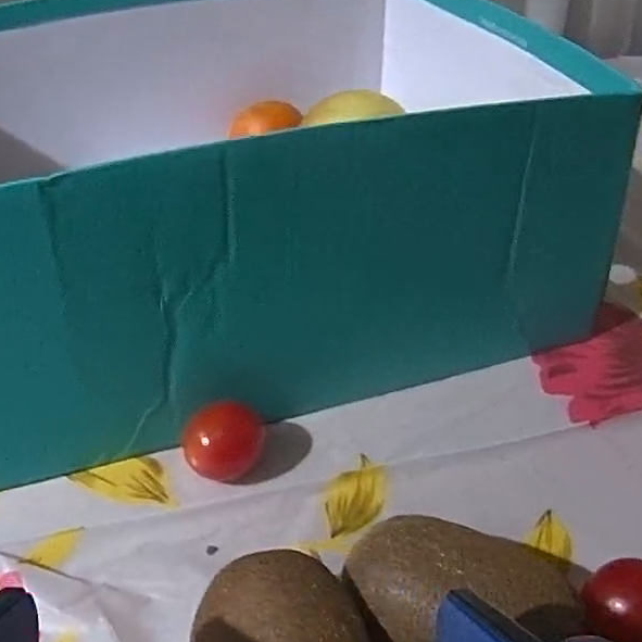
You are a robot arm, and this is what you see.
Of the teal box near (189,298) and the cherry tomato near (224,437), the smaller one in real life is the cherry tomato.
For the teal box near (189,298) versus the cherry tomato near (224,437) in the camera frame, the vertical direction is up.
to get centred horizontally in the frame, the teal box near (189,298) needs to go right.
